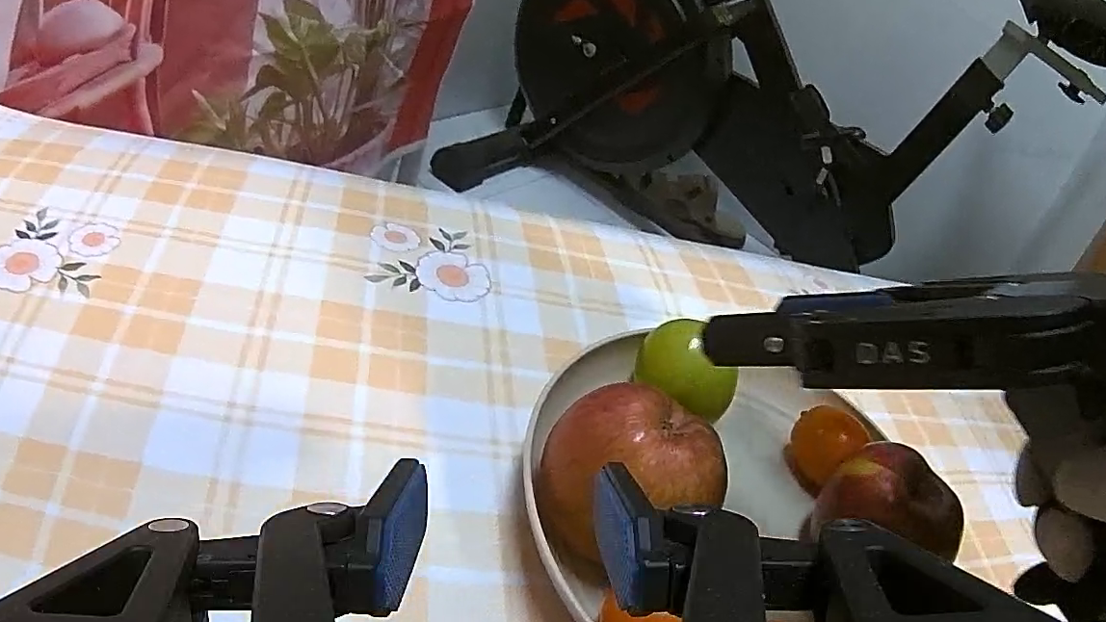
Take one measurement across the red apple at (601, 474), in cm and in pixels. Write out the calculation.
Actual span ≈ 6.4 cm
Opposite edges: (538, 507), (707, 422)
Apparent span = √((707 − 538)² + (507 − 422)²) = 189 px
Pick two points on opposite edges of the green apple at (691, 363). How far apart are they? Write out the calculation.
Actual span ≈ 4.4 cm
Opposite edges: (644, 339), (736, 387)
Apparent span = √((736 − 644)² + (387 − 339)²) = 104 px
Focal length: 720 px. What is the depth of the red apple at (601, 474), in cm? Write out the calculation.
Depth = focal length × actual span ÷ apparent span = 720 × 6.4 ÷ 189 = 24.4 cm
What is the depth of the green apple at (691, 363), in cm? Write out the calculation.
Depth = focal length × actual span ÷ apparent span = 720 × 4.4 ÷ 104 = 30.5 cm
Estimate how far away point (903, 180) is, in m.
1.045
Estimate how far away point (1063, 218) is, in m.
1.081
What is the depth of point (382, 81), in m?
0.864
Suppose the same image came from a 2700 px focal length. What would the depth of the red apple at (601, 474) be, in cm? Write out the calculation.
Depth = focal length × actual span ÷ apparent span = 2700 × 6.4 ÷ 189 = 91.4 cm
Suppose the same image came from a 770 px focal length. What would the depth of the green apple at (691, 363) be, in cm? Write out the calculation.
Depth = focal length × actual span ÷ apparent span = 770 × 4.4 ÷ 104 = 32.6 cm
